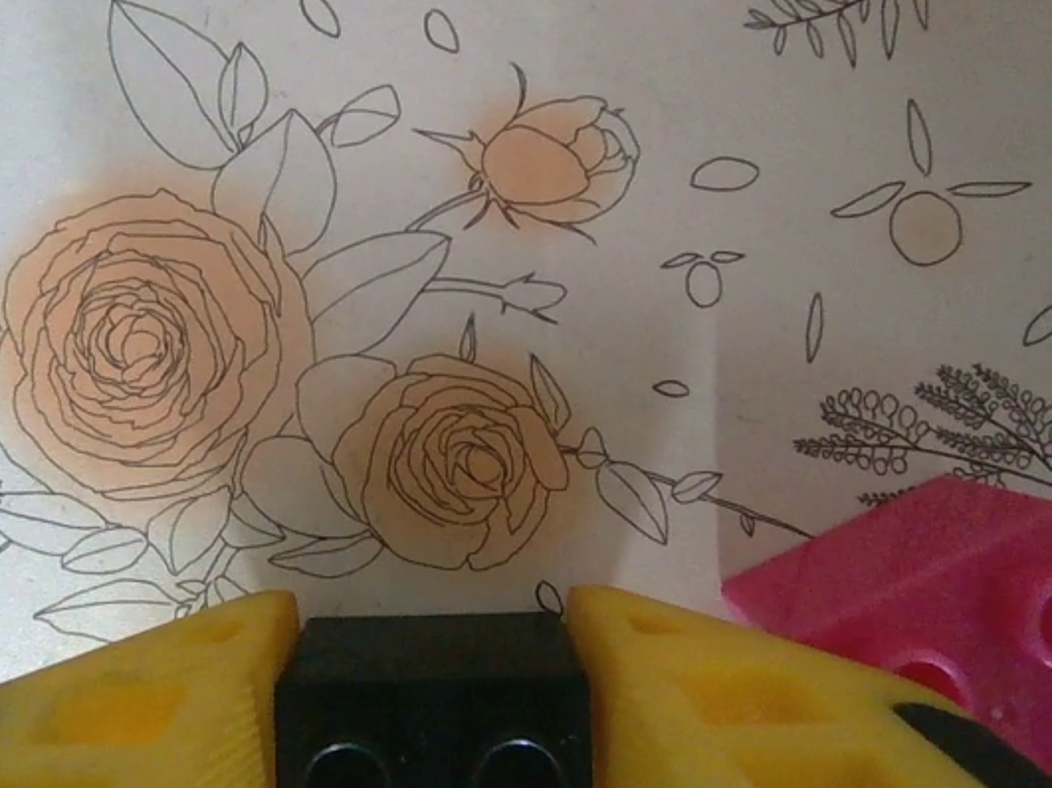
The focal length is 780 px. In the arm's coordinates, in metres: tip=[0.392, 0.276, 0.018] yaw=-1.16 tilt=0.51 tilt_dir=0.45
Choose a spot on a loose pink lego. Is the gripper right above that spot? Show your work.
Loose pink lego: pixel (914, 602)
Going straight down, the gripper lands at: (433, 626)
Gap right in the picture ~ 0.048 m
Gap up in the picture ~ 0.007 m
Picture right, in the arm's axes = (cos(yaw), sin(yaw)) = (cos(-1.16), sin(-1.16)) = (0.399, -0.917)
Picture up, in the arm's axes = (-sin(yaw), cos(yaw)) = (0.917, 0.399)
Move = gap right * picture right + gap up * picture up = 0.048 * (0.399, -0.917) + 0.007 * (0.917, 0.399) = (0.026, -0.041) m
New position = tip + move = (0.392, 0.276) + (0.026, -0.041) = (0.418, 0.235) m
Distance to move = sqrt(0.026**2 + (-0.041)**2) = 0.049 m
Lined up (within 0.02 m)? 0.049 >= 0.02, so no
